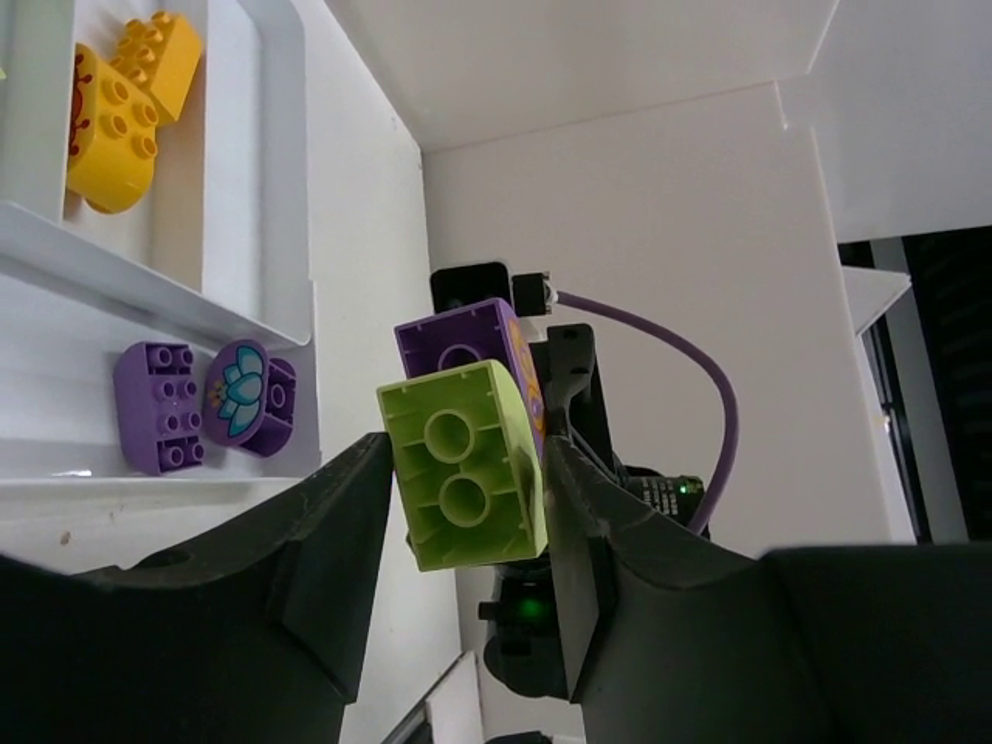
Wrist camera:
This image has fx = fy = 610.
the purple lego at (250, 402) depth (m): 0.33
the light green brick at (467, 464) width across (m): 0.03
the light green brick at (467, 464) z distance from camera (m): 0.14
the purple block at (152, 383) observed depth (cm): 28
